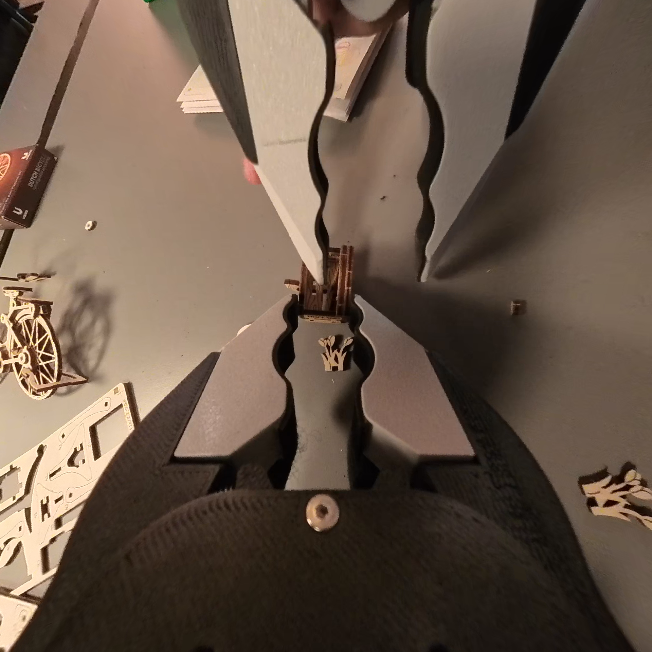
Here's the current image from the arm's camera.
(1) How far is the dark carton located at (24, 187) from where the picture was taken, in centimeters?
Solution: It's about 29.6 cm away.
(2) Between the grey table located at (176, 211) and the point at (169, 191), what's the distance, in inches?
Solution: Estimated: 1.0 in.
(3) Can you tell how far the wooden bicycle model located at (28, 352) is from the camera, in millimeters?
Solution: It's roughly 207 mm from the lens.
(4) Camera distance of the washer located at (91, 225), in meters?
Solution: That's 0.259 m.
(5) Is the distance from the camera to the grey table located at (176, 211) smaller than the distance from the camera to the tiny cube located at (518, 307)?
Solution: No.
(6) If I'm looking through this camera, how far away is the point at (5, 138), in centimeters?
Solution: Its depth is about 38.5 cm.
